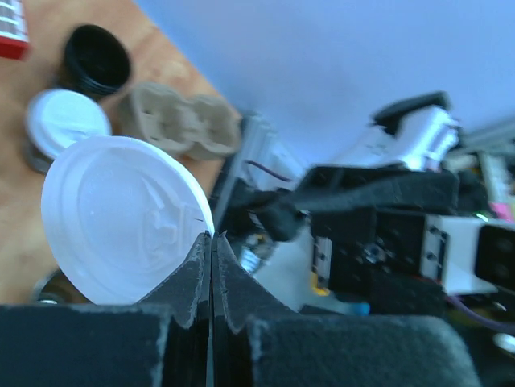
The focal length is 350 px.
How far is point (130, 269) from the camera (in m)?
0.18
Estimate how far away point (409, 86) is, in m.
0.69
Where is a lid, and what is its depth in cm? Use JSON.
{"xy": [117, 218], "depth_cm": 17.7}
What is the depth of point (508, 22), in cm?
56.6
